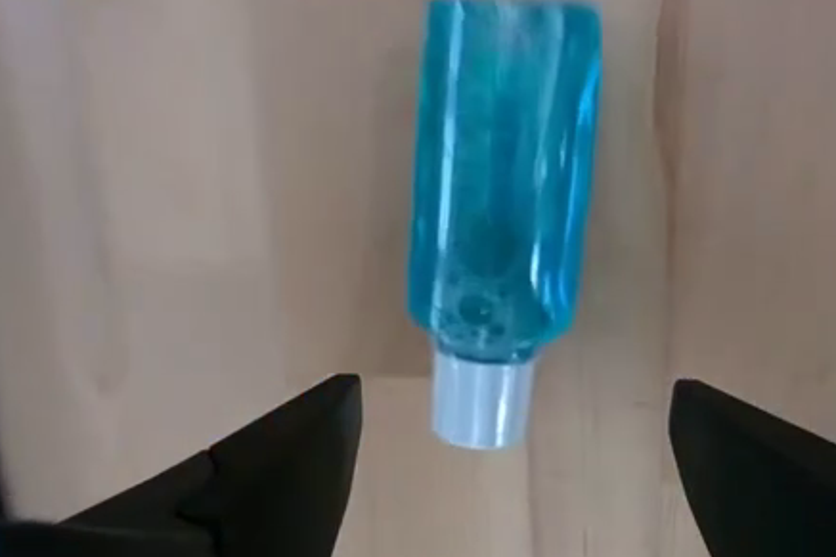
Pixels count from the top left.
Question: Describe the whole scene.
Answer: A clear bottle of blue liquid with a pale cap is on a light wooden surface. Two black gripper fingers reach in from the lower corners, one on each side. The image is slightly blurry.

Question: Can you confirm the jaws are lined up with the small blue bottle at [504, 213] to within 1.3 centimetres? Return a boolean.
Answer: False

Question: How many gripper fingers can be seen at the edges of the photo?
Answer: Two gripper fingers can be seen.

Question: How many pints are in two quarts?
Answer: There are four pints in two quarts.

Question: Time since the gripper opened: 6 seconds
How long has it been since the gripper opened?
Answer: 6 seconds.

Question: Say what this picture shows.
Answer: It shows a bottle of blue liquid on a pale wooden surface, with black gripper fingers at the lower left and lower right.

